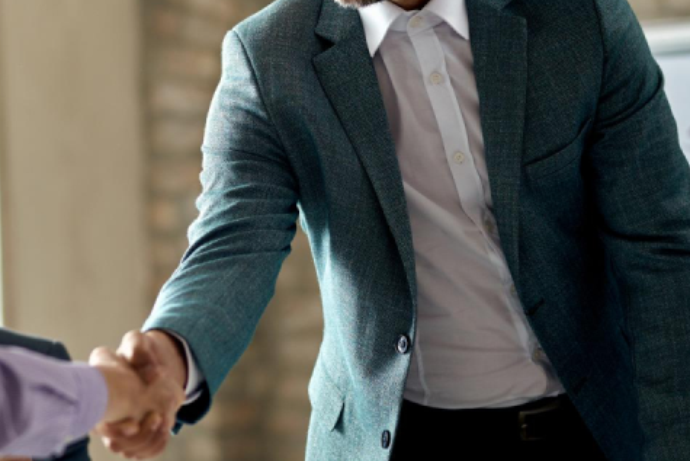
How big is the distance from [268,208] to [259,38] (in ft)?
0.79

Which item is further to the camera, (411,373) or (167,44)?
(167,44)

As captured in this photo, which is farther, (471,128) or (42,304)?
(42,304)

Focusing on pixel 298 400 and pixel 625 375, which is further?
pixel 298 400

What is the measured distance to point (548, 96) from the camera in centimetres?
209

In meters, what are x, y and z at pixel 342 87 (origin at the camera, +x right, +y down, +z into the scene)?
(0.00, -0.19, 2.12)

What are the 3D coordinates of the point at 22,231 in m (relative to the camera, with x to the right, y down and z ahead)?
(-0.82, 0.00, 4.03)

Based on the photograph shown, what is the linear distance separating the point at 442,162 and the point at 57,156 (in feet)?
7.44

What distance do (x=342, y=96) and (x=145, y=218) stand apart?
8.51 feet

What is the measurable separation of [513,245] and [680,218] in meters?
0.21

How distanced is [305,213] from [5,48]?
204 centimetres

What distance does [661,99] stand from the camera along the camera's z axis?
215 centimetres

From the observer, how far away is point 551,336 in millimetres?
2043

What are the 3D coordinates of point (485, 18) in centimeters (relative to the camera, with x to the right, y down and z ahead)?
(19, -28, 215)

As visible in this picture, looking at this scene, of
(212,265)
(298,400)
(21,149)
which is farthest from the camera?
(298,400)

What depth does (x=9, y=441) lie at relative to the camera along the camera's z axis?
4.62ft

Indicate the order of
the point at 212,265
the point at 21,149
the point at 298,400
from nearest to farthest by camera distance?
1. the point at 212,265
2. the point at 21,149
3. the point at 298,400

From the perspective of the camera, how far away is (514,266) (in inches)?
80.1

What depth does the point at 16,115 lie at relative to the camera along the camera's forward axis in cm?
403

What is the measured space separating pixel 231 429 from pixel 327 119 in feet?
9.01

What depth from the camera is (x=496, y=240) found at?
2.09m

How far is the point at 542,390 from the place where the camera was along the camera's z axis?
209cm

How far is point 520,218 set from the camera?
206 cm
